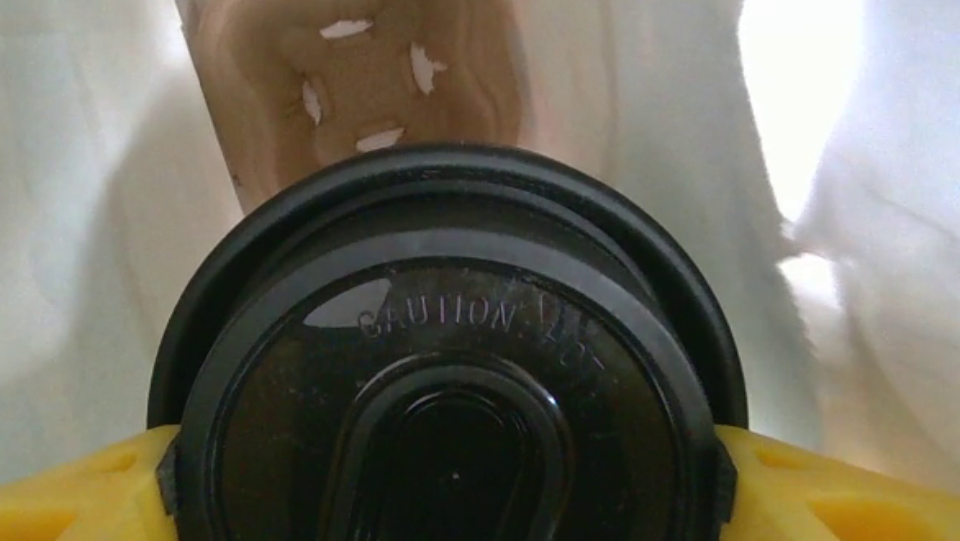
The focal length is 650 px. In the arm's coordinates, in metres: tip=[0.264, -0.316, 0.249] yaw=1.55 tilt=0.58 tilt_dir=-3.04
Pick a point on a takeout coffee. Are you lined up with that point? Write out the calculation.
Takeout coffee: at (452, 374)
Spot straight below the gripper: (447, 465)
Error right in the image ≈ 0.002 m
Error up in the image ≈ 0.014 m
Image right, in the arm's axes = (cos(yaw), sin(yaw)) = (cos(1.55), sin(1.55)) = (0.021, 1.000)
Image up, in the arm's axes = (-sin(yaw), cos(yaw)) = (-1.000, 0.021)
Move = error right × image right + error up × image up = 0.002 × (0.021, 1.000) + 0.014 × (-1.000, 0.021) = (-0.014, 0.002) m
New position = tip + move = (0.264, -0.316) + (-0.014, 0.002) = (0.250, -0.314) m
Distance to move = √((-0.014)² + 0.002²) = 0.014 m
Lined up (within 0.02 m)? 0.014 < 0.02, so yes
